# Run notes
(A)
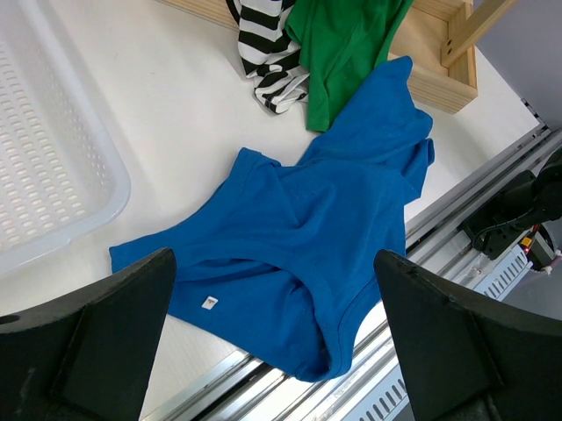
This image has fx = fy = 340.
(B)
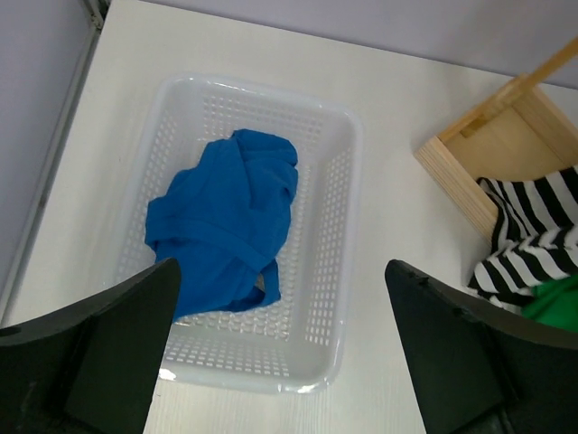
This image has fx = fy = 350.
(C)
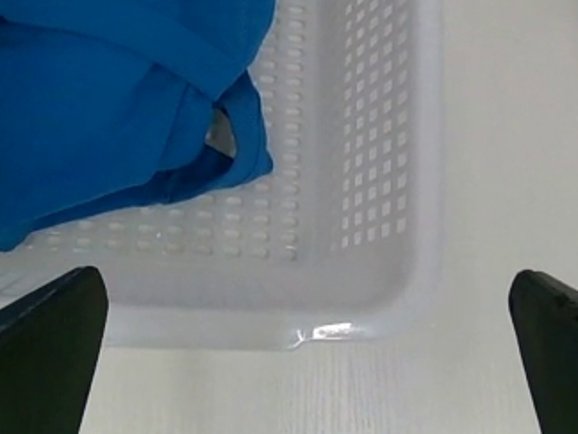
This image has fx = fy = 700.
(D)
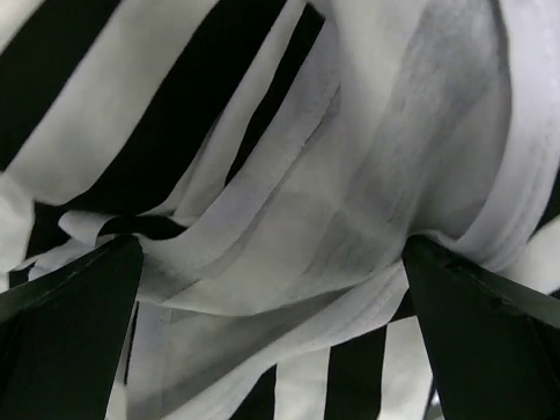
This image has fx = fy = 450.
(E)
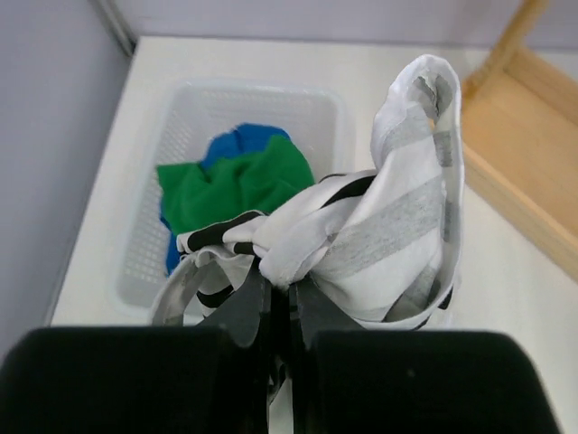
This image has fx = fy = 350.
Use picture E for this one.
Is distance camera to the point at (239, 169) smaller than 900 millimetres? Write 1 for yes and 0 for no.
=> 1
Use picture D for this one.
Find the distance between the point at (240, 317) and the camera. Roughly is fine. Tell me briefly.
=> 137 millimetres or so.
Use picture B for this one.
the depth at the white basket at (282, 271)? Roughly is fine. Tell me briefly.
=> I'd estimate 492 millimetres.
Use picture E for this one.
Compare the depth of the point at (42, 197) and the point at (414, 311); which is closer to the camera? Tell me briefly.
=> That would be the point at (414, 311).
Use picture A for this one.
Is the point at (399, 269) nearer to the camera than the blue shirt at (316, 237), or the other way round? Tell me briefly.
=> I'd say the point at (399, 269).
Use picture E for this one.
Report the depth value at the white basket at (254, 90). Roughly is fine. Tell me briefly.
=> Close to 523 millimetres.
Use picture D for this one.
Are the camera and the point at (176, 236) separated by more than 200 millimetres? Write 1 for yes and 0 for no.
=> 0
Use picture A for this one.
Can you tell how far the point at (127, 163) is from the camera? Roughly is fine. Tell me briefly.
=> Roughly 397 millimetres.
